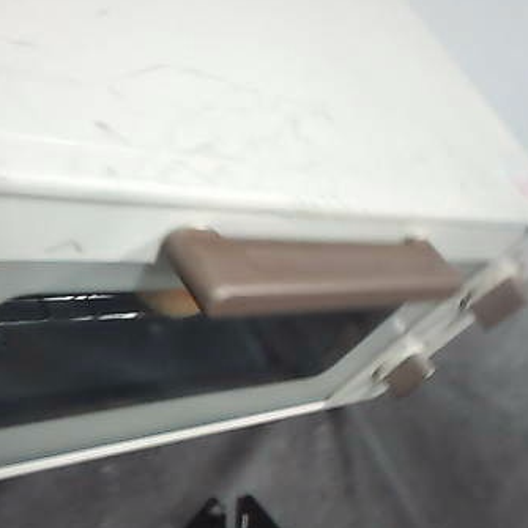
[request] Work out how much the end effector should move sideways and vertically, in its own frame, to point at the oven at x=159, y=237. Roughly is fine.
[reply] Left by 2 cm / up by 3 cm.
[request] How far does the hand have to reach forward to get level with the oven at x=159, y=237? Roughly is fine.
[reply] Roughly 9 cm.
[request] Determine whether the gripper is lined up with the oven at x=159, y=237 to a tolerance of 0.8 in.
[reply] no
